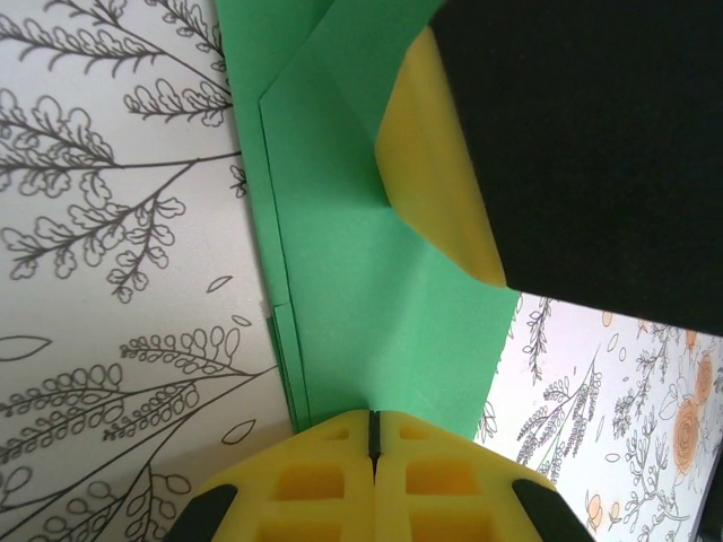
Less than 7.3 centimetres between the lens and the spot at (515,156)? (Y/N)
Y

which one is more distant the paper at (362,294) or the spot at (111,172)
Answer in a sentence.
Checking the paper at (362,294) against the spot at (111,172), the farther from the camera turns out to be the paper at (362,294).

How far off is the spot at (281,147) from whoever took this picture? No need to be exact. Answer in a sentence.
Measured from the camera, the spot at (281,147) is 8 centimetres away.

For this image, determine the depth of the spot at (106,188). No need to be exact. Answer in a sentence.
In this image, the depth of the spot at (106,188) is roughly 7 centimetres.

